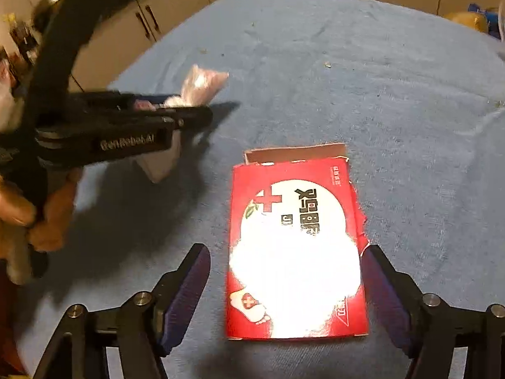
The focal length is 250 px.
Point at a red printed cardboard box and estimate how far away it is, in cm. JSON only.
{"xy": [297, 238], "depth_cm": 12.6}
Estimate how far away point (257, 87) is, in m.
0.239
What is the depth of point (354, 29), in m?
0.283
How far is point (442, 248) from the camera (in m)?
0.137
